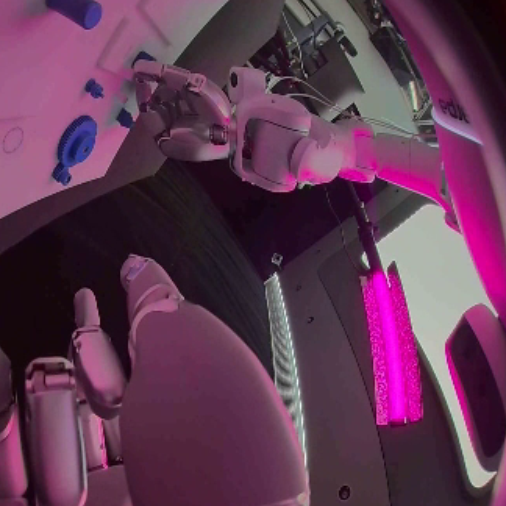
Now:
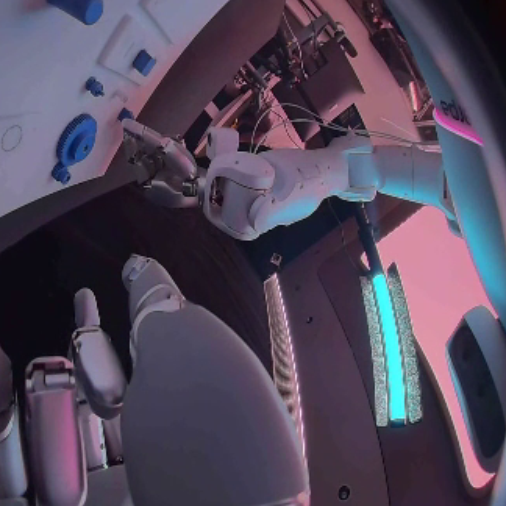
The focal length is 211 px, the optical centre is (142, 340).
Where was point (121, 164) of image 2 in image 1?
[121, 165]
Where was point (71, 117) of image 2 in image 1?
[71, 119]
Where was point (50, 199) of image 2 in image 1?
[51, 199]
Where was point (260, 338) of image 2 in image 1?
[260, 337]
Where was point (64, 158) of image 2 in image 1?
[65, 159]
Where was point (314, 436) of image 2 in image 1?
[315, 436]
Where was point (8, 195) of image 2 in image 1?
[10, 196]
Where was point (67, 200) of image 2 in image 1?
[69, 201]
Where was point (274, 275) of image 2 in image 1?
[274, 275]
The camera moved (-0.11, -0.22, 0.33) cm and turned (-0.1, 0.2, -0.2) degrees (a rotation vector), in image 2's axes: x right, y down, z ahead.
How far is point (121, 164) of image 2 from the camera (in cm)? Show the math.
In image 1: (121, 165)
Lens distortion: too large to triangulate
Depth ~ 43.0 cm
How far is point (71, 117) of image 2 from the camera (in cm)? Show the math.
In image 1: (71, 119)
Lens distortion: too large to triangulate
Depth ~ 18.1 cm
